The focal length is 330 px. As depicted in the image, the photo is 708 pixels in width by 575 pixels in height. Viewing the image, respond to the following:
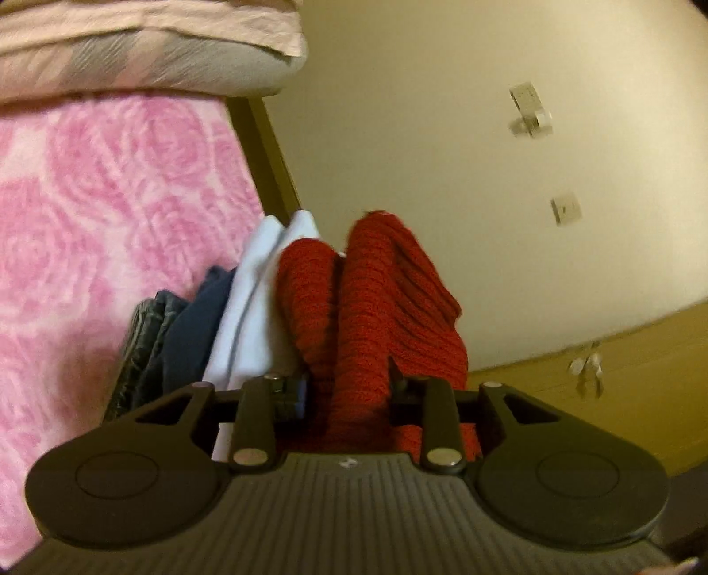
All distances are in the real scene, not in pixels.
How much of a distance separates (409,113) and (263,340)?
113.6 cm

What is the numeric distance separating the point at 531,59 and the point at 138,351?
4.155 feet

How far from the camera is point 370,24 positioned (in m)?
0.981

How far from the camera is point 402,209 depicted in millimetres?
1178

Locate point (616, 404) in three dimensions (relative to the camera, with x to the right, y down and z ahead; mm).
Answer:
(932, 419, 798)

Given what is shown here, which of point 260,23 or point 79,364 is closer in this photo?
point 79,364

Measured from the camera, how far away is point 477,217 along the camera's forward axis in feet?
3.499

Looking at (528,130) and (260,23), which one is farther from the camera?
(528,130)

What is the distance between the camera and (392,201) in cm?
118.2

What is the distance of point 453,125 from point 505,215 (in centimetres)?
35.9

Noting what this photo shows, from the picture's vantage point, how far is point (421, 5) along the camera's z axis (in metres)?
0.879

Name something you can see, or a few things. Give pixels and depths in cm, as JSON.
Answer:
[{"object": "pink rose-patterned blanket", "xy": [89, 221], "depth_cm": 22.2}, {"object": "wall fittings", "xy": [567, 208], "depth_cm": 91.1}, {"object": "red knitted garment", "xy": [381, 310], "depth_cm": 13.2}]

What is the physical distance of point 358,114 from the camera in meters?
1.130

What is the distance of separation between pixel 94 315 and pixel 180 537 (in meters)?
0.258

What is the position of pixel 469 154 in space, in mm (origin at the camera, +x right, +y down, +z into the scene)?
(415, -442, 1012)

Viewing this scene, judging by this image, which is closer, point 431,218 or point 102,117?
point 102,117

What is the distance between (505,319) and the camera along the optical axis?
112.3cm

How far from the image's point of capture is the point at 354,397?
0.106 m
